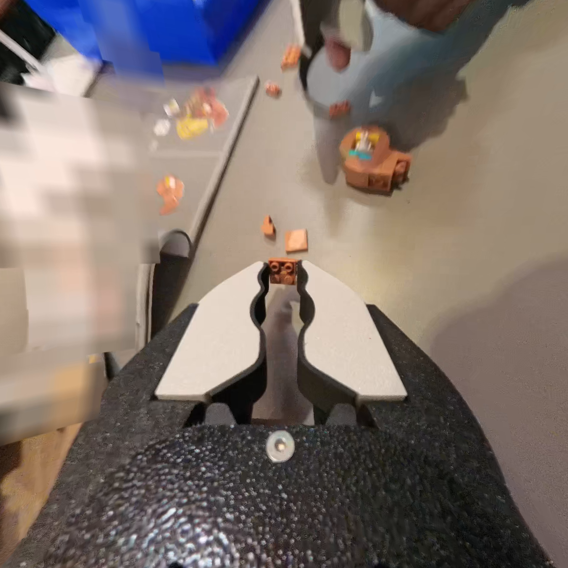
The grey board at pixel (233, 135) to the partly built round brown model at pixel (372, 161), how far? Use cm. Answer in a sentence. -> The vector from the grey board at pixel (233, 135) to the partly built round brown model at pixel (372, 161) has a length of 13.3 centimeters.
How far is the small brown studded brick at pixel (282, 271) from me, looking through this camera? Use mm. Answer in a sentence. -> In camera coordinates, the small brown studded brick at pixel (282, 271) has a depth of 139 millimeters.
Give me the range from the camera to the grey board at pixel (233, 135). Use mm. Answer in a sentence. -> The distance from the camera to the grey board at pixel (233, 135) is 218 millimeters.
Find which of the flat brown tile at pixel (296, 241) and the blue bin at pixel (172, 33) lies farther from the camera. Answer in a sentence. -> Between the blue bin at pixel (172, 33) and the flat brown tile at pixel (296, 241), the one that lies farther from the camera is the blue bin.
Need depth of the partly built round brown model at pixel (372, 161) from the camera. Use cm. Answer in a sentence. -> The distance from the camera to the partly built round brown model at pixel (372, 161) is 15.5 centimeters.
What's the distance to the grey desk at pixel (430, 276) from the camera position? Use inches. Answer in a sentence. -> Relative to the camera, the grey desk at pixel (430, 276) sits at a depth of 5.6 inches.
